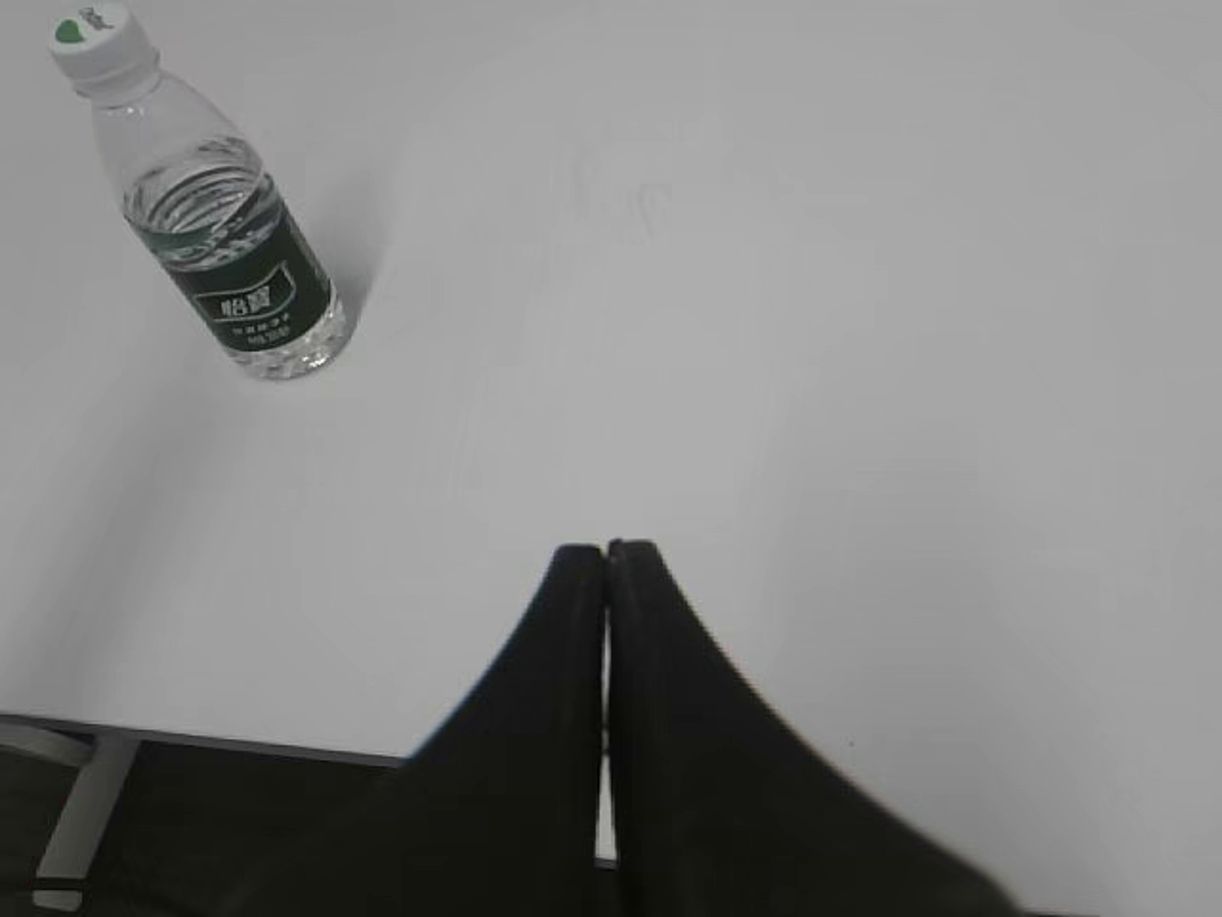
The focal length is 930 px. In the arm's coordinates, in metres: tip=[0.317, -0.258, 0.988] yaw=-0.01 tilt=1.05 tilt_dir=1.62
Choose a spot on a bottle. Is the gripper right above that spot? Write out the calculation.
Bottle: pixel (205, 209)
Going straight down, the gripper lands at: (669, 904)
Error right in the image ≈ -0.159 m
Error up in the image ≈ 0.225 m
Image right, in the arm's axes = (cos(yaw), sin(yaw)) = (cos(-0.01), sin(-0.01)) = (1.000, -0.010)
Image up, in the arm's axes = (-sin(yaw), cos(yaw)) = (0.010, 1.000)
Move = error right × image right + error up × image up = -0.159 × (1.000, -0.010) + 0.225 × (0.010, 1.000) = (-0.157, 0.227) m
Target = tip + move = (0.317, -0.258) + (-0.157, 0.227) = (0.160, -0.031) m
Distance to move = √((-0.157)² + 0.227²) = 0.276 m
Lined up (within 0.02 m)? 0.276 ≥ 0.02, so no
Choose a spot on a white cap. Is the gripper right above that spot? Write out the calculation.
White cap: pixel (104, 48)
Going straight down, the gripper lands at: (669, 904)
Error right in the image ≈ -0.165 m
Error up in the image ≈ 0.232 m
Image right, in the arm's axes = (cos(yaw), sin(yaw)) = (cos(-0.01), sin(-0.01)) = (1.000, -0.010)
Image up, in the arm's axes = (-sin(yaw), cos(yaw)) = (0.010, 1.000)
Move = error right × image right + error up × image up = -0.165 × (1.000, -0.010) + 0.232 × (0.010, 1.000) = (-0.163, 0.234) m
Target = tip + move = (0.317, -0.258) + (-0.163, 0.234) = (0.154, -0.024) m
Distance to move = √((-0.163)² + 0.234²) = 0.285 m
Lined up (within 0.02 m)? 0.285 ≥ 0.02, so no
